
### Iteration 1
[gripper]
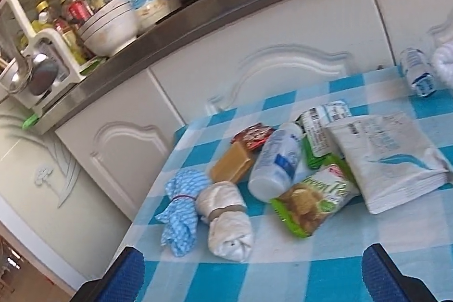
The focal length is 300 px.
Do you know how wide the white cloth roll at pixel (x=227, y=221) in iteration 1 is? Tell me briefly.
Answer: 39 millimetres, roughly.

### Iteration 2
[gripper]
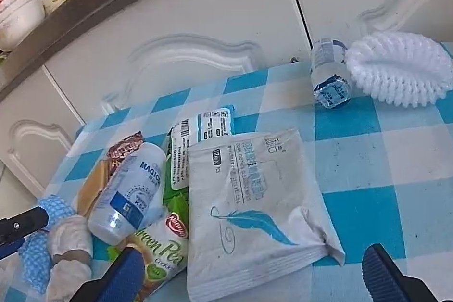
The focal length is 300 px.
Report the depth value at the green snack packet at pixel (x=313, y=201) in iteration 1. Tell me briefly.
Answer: About 251 millimetres from the camera.
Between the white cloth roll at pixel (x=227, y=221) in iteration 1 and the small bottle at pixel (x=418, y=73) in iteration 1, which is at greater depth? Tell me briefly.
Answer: The more distant is the small bottle.
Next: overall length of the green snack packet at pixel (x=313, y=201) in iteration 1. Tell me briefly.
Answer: Approximately 74 millimetres.
